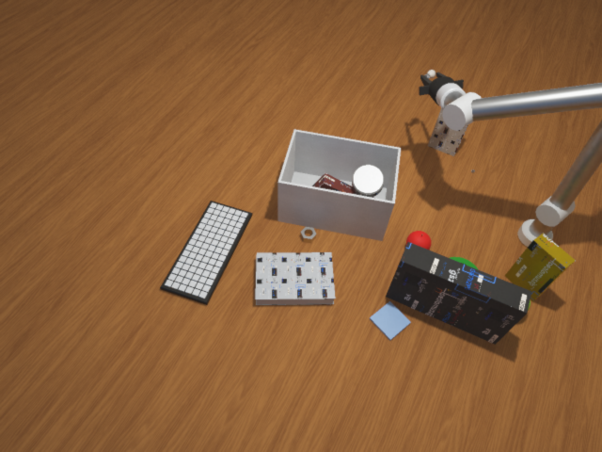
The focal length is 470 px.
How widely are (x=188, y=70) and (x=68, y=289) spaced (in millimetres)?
920

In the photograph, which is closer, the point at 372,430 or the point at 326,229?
the point at 372,430

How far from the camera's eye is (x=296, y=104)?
5.320ft

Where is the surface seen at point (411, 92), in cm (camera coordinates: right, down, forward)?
(40.0, -48.2, 168.6)

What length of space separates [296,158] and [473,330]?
2.222 feet

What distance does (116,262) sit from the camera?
1.230 meters

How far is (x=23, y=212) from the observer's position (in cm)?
131.1

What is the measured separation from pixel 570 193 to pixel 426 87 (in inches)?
17.53

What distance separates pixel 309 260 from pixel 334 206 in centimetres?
15.5

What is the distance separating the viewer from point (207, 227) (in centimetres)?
128.6

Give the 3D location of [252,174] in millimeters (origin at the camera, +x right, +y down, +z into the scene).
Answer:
(-148, -157, 1427)

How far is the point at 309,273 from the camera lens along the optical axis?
1198 millimetres

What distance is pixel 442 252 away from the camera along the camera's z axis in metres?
1.290

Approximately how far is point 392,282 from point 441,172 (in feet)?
1.629

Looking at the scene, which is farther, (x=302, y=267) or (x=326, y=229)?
(x=326, y=229)

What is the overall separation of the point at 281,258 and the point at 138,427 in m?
0.507

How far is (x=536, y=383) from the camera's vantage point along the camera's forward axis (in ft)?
3.573

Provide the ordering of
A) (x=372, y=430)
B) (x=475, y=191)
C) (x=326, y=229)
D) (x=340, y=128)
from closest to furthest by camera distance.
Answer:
(x=372, y=430), (x=326, y=229), (x=475, y=191), (x=340, y=128)

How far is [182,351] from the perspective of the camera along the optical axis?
3.604ft

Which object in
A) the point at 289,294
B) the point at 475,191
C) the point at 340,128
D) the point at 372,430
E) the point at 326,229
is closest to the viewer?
the point at 372,430

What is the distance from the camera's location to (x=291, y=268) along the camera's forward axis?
1204mm

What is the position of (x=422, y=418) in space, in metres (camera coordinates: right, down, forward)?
(0.270, 0.427, 1.033)
